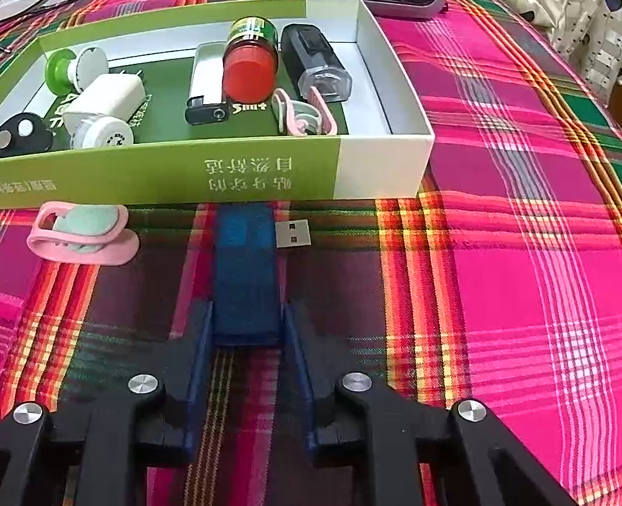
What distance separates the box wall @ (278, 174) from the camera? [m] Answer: approximately 0.14 m
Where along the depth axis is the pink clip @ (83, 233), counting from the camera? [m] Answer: approximately 0.12 m
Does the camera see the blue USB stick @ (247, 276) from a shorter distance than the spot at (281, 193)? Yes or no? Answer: yes
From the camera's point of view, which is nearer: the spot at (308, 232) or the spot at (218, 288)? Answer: the spot at (218, 288)
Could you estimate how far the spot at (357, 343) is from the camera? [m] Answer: approximately 0.13 m
